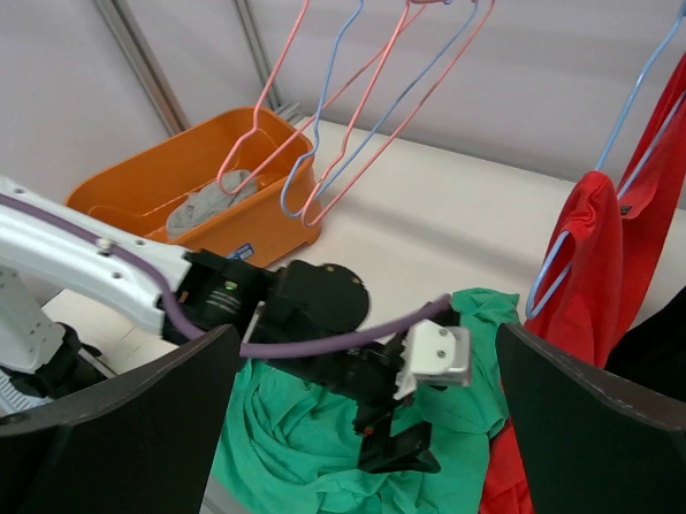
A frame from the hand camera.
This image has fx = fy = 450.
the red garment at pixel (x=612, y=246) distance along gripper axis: 13.8 cm
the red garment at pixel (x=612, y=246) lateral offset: Right: 17.3 cm
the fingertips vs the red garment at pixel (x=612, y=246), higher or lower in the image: Lower
